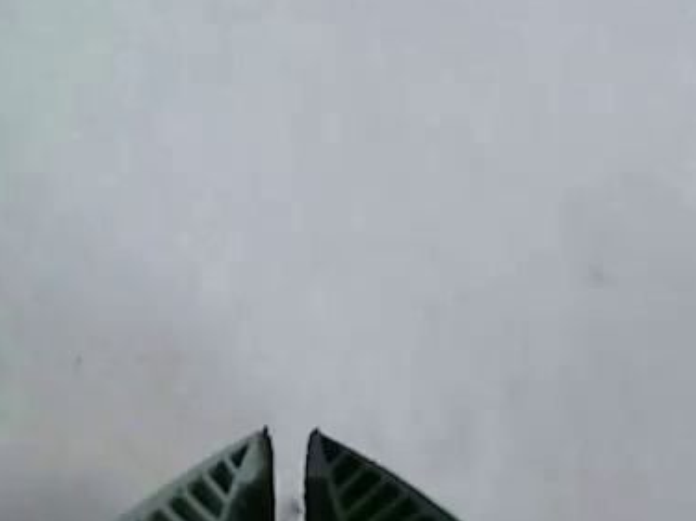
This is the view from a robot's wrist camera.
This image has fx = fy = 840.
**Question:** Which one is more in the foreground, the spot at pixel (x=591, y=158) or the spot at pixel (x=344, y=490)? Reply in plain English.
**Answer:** The spot at pixel (x=344, y=490) is closest.

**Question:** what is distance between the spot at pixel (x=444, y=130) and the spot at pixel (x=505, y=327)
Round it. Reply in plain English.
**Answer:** Around 5 centimetres, point to point.

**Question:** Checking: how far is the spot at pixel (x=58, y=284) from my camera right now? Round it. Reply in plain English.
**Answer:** Roughly 17 centimetres from the viewpoint.

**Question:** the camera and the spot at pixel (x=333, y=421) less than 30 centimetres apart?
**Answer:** Yes.

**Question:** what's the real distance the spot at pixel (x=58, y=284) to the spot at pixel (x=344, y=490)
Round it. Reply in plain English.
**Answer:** Best guess: 9 centimetres.

